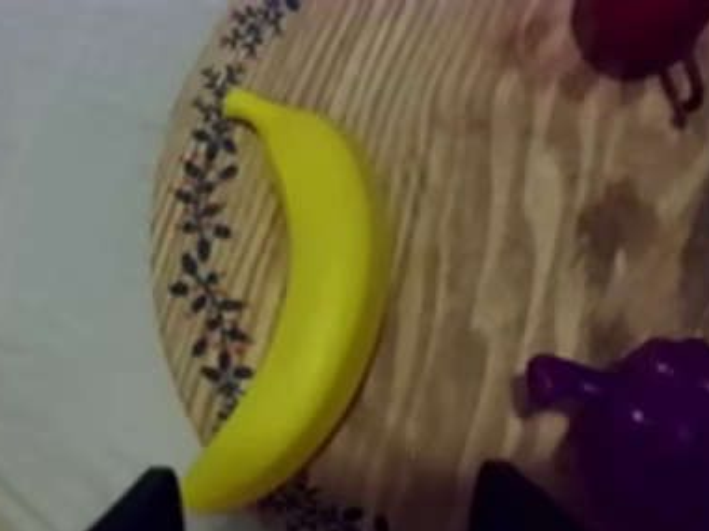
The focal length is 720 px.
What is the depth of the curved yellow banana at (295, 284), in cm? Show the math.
Real size: about 13.4 cm
Opposite edges: (274, 486), (314, 116)
Apparent size = sqrt((314 - 274)^2 + (486 - 116)^2) = 372 px
Depth = focal length * real size / apparent size = 720 * 13.4 / 372 = 25.9 cm
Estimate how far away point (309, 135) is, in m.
0.25
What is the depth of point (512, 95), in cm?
26.4
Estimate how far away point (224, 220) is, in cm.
28.1
